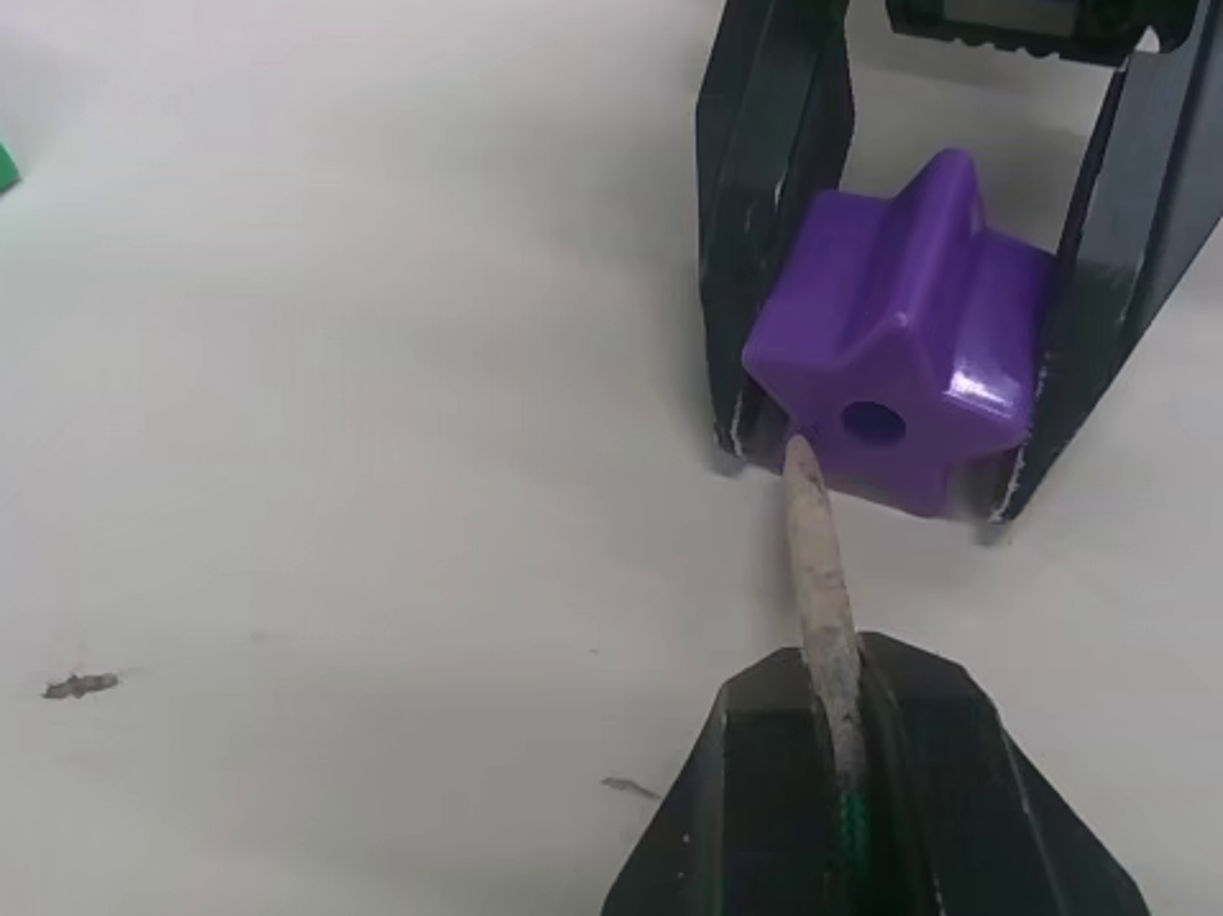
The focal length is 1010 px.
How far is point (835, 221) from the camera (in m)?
0.123
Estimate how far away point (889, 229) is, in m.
0.117
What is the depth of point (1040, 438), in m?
0.118
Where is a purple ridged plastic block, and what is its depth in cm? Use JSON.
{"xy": [891, 344], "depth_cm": 10.8}
